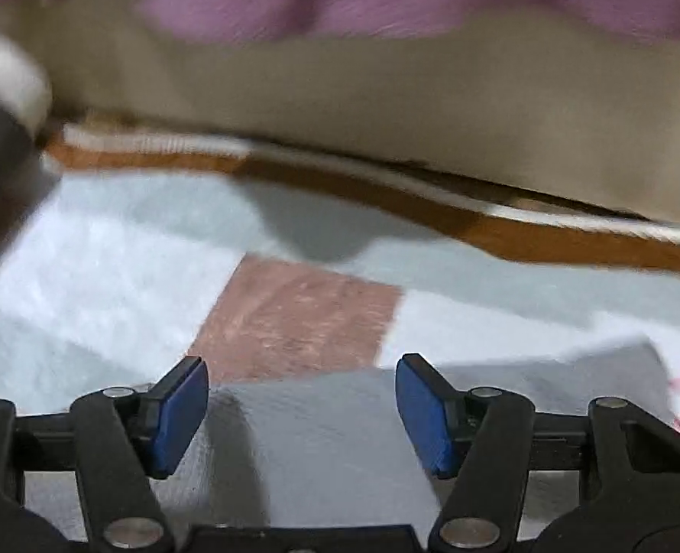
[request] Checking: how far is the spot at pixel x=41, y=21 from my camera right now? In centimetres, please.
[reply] About 27.0 centimetres from the camera.
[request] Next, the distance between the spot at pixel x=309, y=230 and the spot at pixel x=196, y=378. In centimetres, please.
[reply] They're about 13.1 centimetres apart.
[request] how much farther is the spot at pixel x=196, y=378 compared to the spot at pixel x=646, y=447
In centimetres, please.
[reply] 4.1 centimetres more distance.
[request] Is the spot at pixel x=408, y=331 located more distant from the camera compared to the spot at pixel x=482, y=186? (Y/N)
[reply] N
